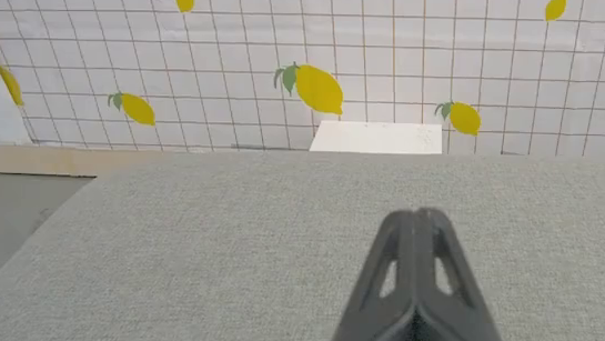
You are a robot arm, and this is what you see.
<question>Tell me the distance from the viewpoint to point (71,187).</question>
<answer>1.181m</answer>
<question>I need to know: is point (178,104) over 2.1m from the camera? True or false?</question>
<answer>false</answer>
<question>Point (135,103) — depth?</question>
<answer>1.070m</answer>
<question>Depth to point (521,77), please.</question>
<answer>0.882m</answer>
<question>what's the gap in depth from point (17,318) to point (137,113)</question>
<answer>0.739m</answer>
